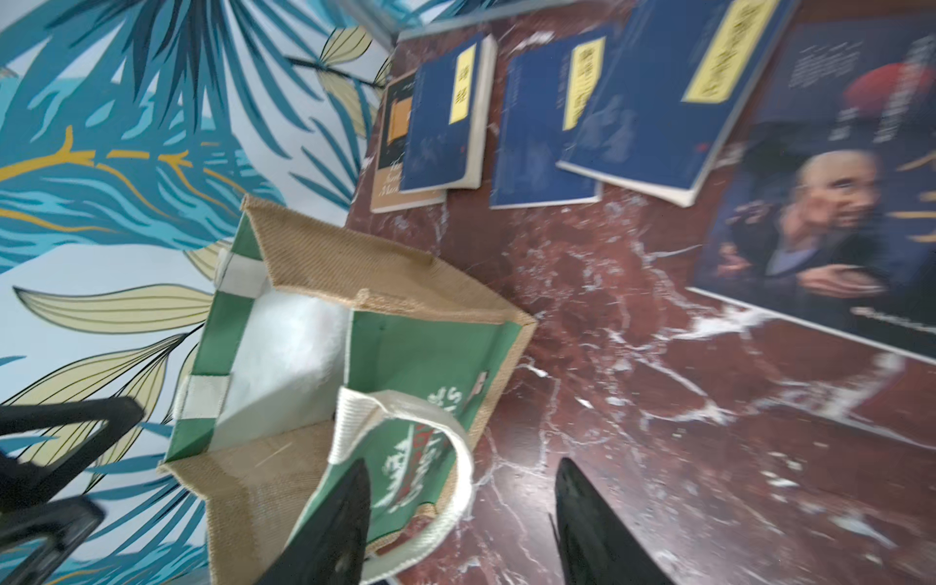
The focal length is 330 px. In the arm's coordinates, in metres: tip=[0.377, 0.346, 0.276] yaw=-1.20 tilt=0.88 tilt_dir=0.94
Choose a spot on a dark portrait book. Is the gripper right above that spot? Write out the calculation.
Dark portrait book: pixel (821, 202)
Where the gripper would land: (615, 408)
Gap right in the picture ~ 0.158 m
Gap up in the picture ~ 0.145 m
Picture right, in the arm's axes = (cos(yaw), sin(yaw)) = (cos(-1.20), sin(-1.20)) = (0.362, -0.932)
Picture up, in the arm's axes = (-sin(yaw), cos(yaw)) = (0.932, 0.362)
Move = gap right * picture right + gap up * picture up = 0.158 * (0.362, -0.932) + 0.145 * (0.932, 0.362) = (0.192, -0.095) m
Target = tip + move = (0.377, 0.346) + (0.192, -0.095) = (0.569, 0.251) m
Length of the move = sqrt(0.192**2 + (-0.095)**2) = 0.214 m
Lined up (within 0.02 m)? 0.214 >= 0.02, so no
